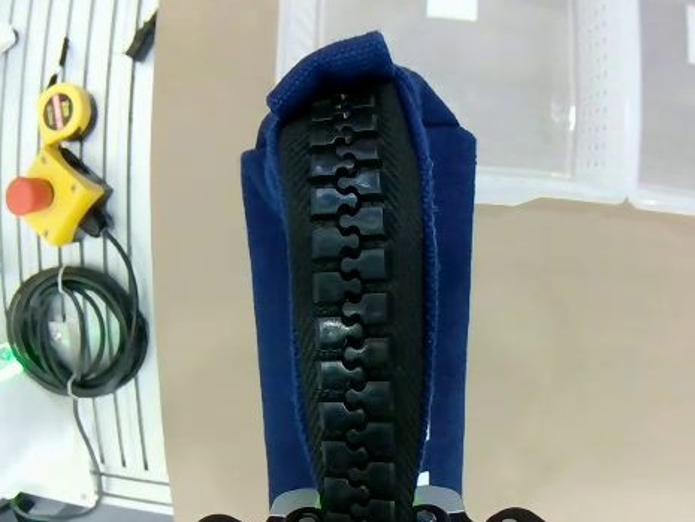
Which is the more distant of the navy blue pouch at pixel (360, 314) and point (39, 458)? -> I'd go with point (39, 458).
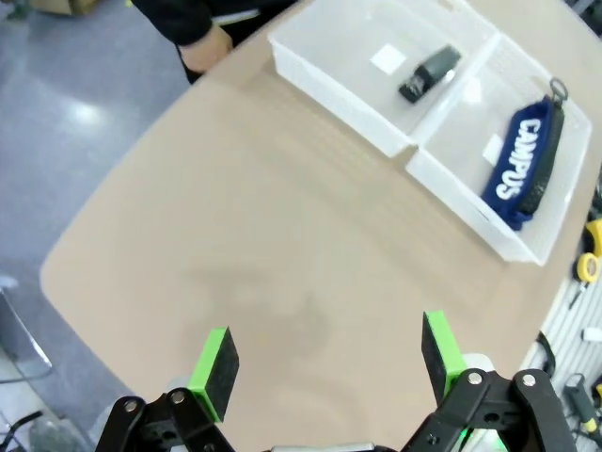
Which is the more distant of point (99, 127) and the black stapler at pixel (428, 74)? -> I'd go with point (99, 127).
